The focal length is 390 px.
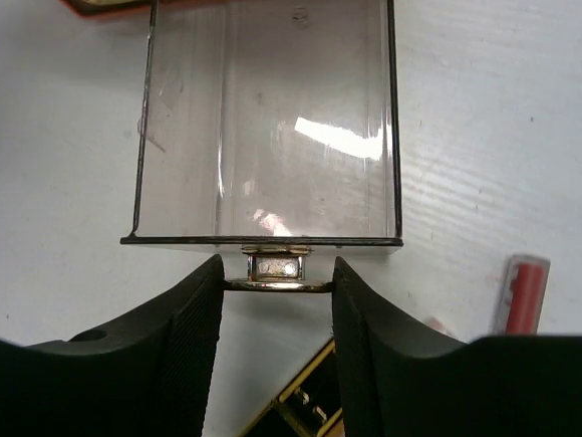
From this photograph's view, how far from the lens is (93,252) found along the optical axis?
190 mm

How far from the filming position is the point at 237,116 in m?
0.186

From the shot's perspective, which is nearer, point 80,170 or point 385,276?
point 385,276

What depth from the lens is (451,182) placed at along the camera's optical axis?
0.532 feet

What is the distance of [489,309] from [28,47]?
26.8cm

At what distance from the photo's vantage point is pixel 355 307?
0.308 ft

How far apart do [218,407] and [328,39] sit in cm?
17.2

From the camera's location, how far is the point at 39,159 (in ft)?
0.675

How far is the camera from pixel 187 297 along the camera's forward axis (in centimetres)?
10.2

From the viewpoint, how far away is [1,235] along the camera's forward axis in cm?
20.3

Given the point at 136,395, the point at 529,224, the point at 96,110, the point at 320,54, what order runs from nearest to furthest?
the point at 136,395 < the point at 529,224 < the point at 320,54 < the point at 96,110

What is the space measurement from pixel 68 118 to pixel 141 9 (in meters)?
0.068

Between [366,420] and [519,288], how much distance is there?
0.339 feet

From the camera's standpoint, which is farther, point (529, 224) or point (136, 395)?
point (529, 224)

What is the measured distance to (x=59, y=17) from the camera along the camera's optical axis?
0.219m

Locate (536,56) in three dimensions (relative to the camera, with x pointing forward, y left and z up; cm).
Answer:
(16.3, -10.3, 6.8)

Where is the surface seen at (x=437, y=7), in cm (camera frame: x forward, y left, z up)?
(17.5, -6.6, 9.5)

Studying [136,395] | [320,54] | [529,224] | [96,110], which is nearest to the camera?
[136,395]

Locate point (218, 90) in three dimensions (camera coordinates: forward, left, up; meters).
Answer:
(0.189, 0.035, 0.061)

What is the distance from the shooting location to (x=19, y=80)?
21.7 centimetres

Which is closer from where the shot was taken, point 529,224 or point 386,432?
point 386,432

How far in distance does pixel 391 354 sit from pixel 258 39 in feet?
0.563

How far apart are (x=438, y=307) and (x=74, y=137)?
0.636 ft
